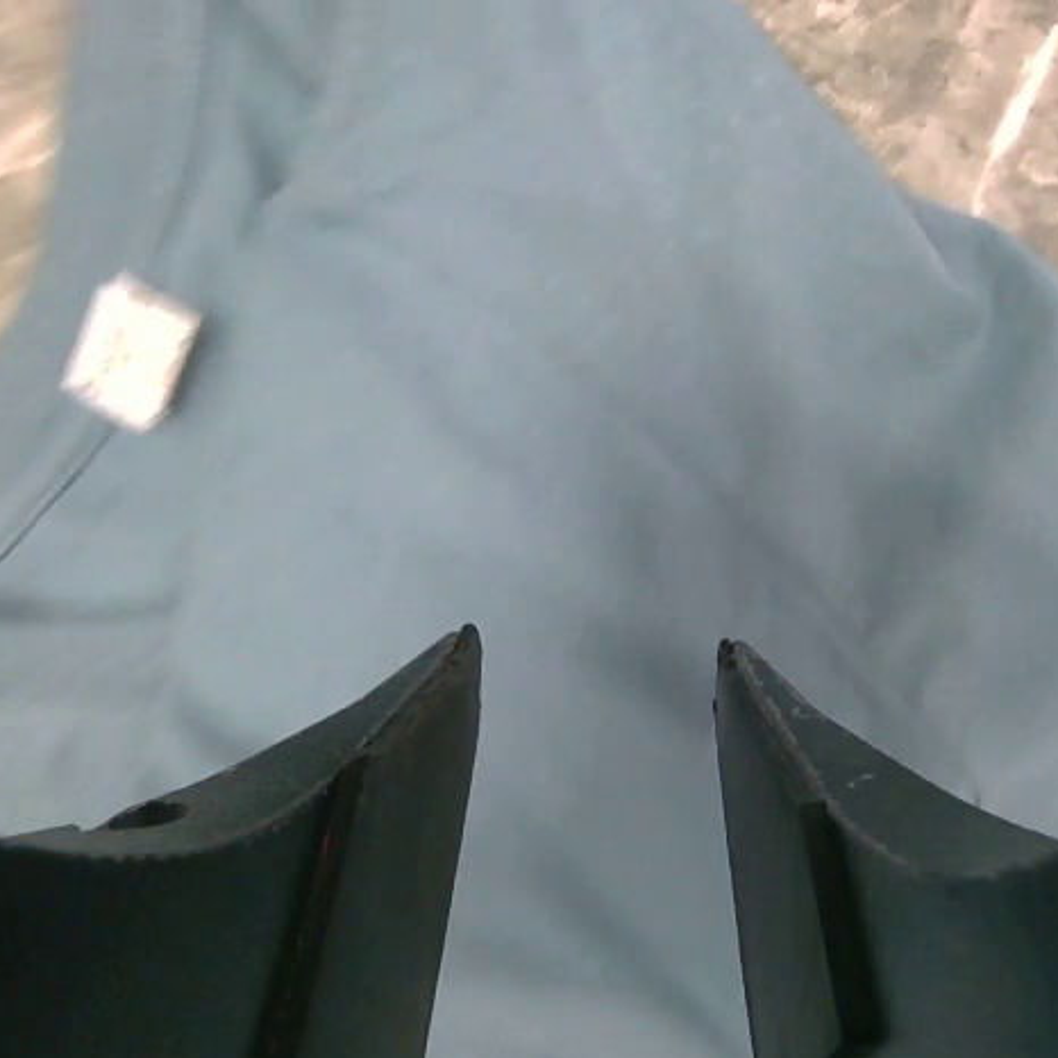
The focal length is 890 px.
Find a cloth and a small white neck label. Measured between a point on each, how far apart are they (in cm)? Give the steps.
Cloth: at (586, 362), depth: about 21.0 cm
Small white neck label: at (123, 373), depth: about 18.9 cm
Gap across the image: about 9.9 cm
Depth gap = 21.0 - 18.9 = 2.1 cm
Total distance = sqrt(gap across the image^2 + depth gap^2) = sqrt(9.9^2 + 2.1^2) = 10.1 cm
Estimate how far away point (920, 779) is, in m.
0.09
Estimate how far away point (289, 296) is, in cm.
19.7
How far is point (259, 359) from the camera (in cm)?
19.9
